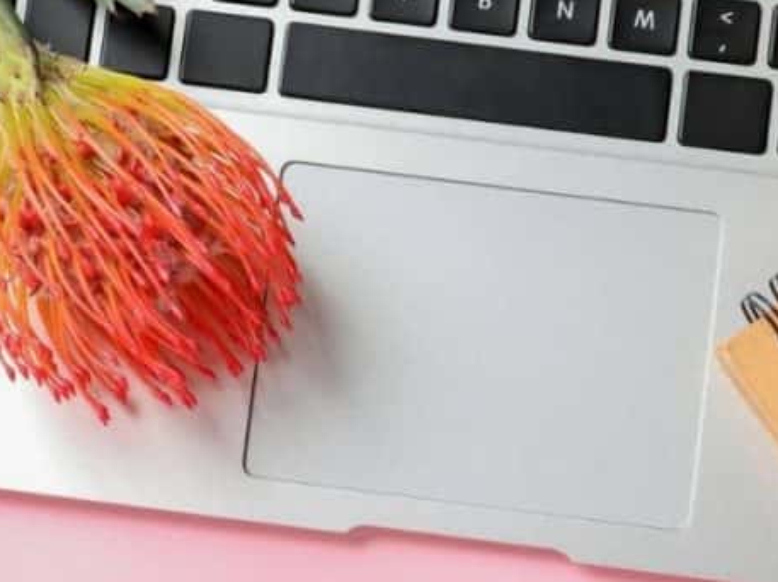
* **the black keyboard key @ (475, 84) range from camera:** 60cm.
* **the black keyboard key @ (475, 84) size along longest axis:** 9cm.
